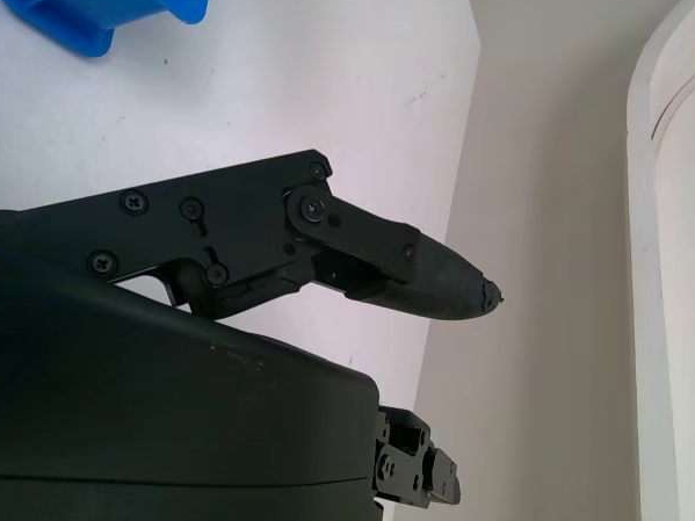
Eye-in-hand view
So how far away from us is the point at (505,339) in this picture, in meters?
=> 0.670 meters
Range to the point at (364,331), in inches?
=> 18.8 inches
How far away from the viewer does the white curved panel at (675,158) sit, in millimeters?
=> 752 millimeters
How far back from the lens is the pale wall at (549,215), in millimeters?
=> 725 millimeters
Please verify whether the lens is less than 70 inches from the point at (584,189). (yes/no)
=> Yes
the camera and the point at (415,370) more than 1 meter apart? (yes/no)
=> No
